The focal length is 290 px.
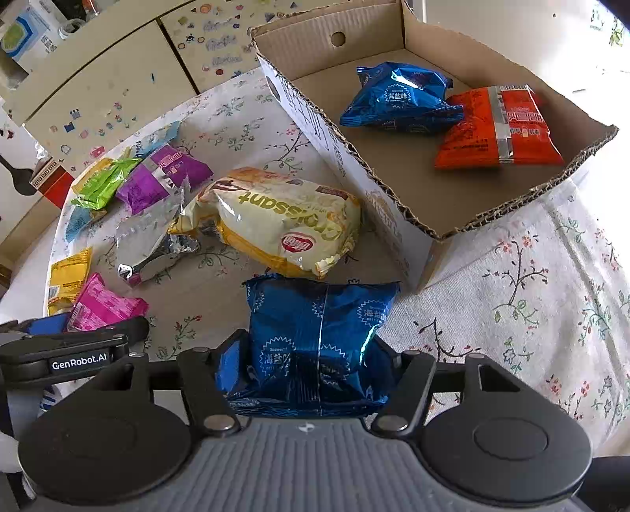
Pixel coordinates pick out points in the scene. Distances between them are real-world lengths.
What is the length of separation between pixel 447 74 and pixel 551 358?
0.966ft

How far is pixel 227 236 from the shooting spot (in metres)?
0.185

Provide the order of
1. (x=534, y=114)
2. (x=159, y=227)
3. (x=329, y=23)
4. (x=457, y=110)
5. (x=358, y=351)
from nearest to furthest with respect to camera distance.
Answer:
1. (x=358, y=351)
2. (x=534, y=114)
3. (x=457, y=110)
4. (x=159, y=227)
5. (x=329, y=23)

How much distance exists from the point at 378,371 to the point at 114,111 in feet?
1.552

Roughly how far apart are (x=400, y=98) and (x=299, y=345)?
18.4 cm

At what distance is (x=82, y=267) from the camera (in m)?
0.237

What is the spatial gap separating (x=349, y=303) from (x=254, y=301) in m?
0.042

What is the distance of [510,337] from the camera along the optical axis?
0.482ft

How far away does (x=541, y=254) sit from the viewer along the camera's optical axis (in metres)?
0.162

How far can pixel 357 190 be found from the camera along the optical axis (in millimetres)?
177

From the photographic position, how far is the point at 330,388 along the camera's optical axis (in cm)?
10.7

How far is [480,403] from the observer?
0.057 metres

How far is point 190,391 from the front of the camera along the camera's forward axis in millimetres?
66

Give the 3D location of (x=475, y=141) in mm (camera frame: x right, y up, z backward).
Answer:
(113, 86, -159)

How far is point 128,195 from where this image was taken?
0.234 meters

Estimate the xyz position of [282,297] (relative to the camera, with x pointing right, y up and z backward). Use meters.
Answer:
(-0.011, -0.012, -0.126)

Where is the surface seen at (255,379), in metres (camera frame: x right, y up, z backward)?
(-0.021, -0.044, -0.111)

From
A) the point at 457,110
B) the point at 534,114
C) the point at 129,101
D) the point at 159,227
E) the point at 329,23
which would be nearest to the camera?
the point at 534,114

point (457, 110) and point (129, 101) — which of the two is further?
point (129, 101)

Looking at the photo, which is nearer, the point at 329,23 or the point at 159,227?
the point at 159,227

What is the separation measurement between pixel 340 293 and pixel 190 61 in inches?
15.81

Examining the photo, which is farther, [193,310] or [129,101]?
[129,101]

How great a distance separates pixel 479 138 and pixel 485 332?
0.127 metres
